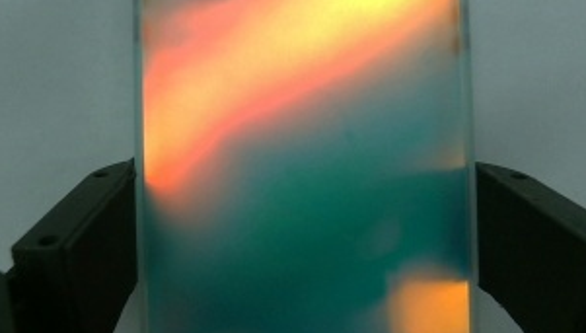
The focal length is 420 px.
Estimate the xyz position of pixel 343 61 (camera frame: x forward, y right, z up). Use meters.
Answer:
(0.086, 0.010, 0.021)

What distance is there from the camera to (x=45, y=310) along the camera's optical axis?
0.203 feet

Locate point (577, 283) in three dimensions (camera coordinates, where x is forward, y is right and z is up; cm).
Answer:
(6.6, 4.3, -1.8)

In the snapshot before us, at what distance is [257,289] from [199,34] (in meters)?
0.053

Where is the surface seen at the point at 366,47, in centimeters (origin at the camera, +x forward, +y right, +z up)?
(8.6, 1.5, 2.4)

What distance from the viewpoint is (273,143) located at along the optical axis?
0.085 meters

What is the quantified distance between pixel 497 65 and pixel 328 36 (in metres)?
0.037

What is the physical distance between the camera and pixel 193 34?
8.3 cm

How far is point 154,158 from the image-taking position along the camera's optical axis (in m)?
0.083

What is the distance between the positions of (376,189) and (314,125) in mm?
18

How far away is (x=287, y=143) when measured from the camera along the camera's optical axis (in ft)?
0.280

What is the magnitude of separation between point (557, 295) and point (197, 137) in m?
0.068

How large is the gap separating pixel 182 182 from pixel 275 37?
0.035m

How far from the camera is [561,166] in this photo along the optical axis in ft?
0.302

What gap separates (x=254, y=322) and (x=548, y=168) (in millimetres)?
69

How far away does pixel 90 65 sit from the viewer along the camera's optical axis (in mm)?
83

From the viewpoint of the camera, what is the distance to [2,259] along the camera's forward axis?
9.3 centimetres

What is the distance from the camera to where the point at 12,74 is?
0.096 m
